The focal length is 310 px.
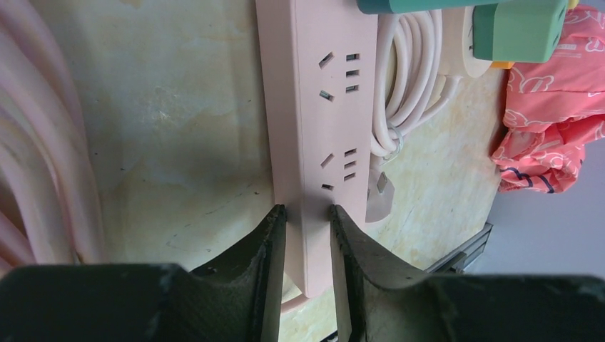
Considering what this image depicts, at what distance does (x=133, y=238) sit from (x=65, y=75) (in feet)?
0.198

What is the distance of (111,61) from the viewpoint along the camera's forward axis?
93mm

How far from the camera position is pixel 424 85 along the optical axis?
8.20 inches

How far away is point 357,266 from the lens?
0.075 m

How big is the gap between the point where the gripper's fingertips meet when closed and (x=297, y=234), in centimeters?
1.2

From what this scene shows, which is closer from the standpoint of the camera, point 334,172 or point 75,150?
point 75,150

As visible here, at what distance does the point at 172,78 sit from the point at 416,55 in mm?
159

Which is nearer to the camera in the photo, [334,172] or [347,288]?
[347,288]

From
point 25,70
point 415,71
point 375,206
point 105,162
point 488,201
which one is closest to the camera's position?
point 25,70

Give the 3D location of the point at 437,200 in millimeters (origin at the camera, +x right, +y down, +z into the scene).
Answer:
(155, 35, 366)

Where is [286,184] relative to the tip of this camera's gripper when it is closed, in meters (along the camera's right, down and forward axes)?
(-0.010, -0.013, -0.006)

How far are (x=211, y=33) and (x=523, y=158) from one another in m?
0.535

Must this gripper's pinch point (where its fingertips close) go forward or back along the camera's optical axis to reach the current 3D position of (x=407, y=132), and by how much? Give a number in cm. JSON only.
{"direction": "forward", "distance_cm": 6.1}

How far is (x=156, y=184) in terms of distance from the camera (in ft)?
0.380

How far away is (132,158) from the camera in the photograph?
0.350ft

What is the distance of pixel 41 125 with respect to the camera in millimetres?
82

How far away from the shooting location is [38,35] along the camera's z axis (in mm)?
80

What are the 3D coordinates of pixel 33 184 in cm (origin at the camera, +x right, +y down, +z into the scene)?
(-7.9, 0.4, 8.8)

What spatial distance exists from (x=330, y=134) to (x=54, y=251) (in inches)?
4.08

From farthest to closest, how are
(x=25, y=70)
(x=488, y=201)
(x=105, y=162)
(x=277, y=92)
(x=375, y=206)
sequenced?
(x=488, y=201) > (x=375, y=206) > (x=277, y=92) > (x=105, y=162) > (x=25, y=70)

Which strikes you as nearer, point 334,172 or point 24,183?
point 24,183

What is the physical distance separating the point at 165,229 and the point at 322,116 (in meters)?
0.079

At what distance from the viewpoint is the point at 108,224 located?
4.23 inches

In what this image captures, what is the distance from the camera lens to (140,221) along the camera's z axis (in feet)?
0.380

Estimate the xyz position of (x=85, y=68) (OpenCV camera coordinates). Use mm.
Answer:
(-65, -30, 89)

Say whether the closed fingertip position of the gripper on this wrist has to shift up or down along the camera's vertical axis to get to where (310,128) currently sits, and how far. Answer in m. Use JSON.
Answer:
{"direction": "up", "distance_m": 0.037}

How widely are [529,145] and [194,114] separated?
49.0cm
